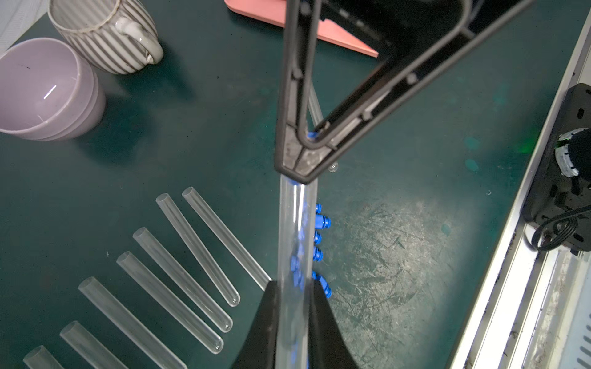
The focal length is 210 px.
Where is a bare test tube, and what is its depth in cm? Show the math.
Location: (144, 239)
Edges: (137, 230), (230, 329)
Size in the image = sqrt((230 - 137)^2 + (329 - 230)^2) = 136 px
Actual size: about 15.3 cm
Distance from the camera = focal length * actual size / size in the image = 210 * 15.3 / 136 = 23.6 cm
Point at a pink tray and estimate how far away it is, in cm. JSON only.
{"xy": [269, 12], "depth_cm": 30.0}
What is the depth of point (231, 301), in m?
0.228
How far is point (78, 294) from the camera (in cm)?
23.2
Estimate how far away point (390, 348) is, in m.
0.218
